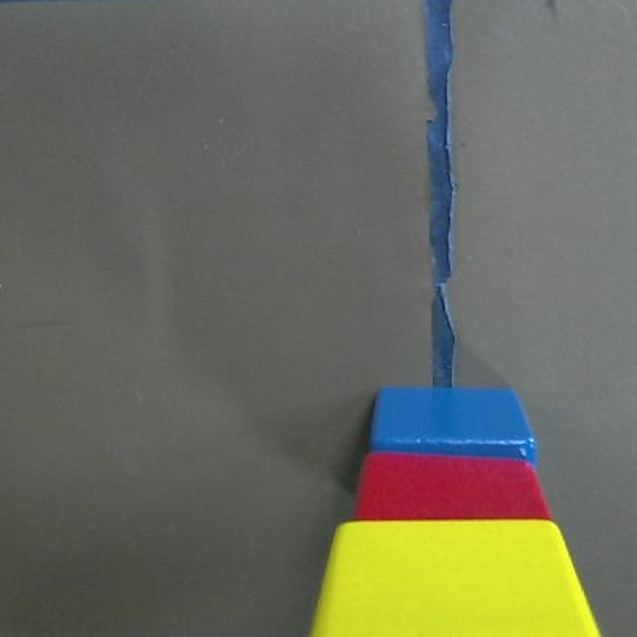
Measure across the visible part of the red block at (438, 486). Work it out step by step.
Physical size ~ 4.9 cm
Edge pixels: (360, 486), (540, 486)
Apparent size = 540 - 360 = 180 px
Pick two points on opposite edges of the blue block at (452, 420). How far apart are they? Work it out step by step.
Physical size ~ 4.9 cm
Edge pixels: (374, 415), (528, 426)
Apparent size = sqrt((528 - 374)**2 + (426 - 415)**2) = 154 px
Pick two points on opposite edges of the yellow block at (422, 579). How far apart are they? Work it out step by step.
Physical size ~ 5.3 cm
Edge pixels: (324, 579), (577, 579)
Apparent size = 577 - 324 = 253 px
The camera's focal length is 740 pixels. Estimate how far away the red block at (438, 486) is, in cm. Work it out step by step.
Depth = focal length * physical size / apparent size = 740 * 4.9 / 180 = 20.1 cm
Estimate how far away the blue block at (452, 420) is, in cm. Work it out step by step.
Depth = focal length * physical size / apparent size = 740 * 4.9 / 154 = 23.5 cm
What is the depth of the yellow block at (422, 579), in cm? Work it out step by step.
Depth = focal length * physical size / apparent size = 740 * 5.3 / 253 = 15.5 cm
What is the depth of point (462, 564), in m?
0.163
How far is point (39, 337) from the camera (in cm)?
26.2
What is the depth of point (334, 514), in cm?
27.5
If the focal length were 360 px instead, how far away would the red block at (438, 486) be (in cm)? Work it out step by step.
Depth = focal length * physical size / apparent size = 360 * 4.9 / 180 = 9.8 cm
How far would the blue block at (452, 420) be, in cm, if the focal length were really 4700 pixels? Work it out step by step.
Depth = focal length * physical size / apparent size = 4700 * 4.9 / 154 = 149.5 cm
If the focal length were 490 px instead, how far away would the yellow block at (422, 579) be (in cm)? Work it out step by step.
Depth = focal length * physical size / apparent size = 490 * 5.3 / 253 = 10.3 cm
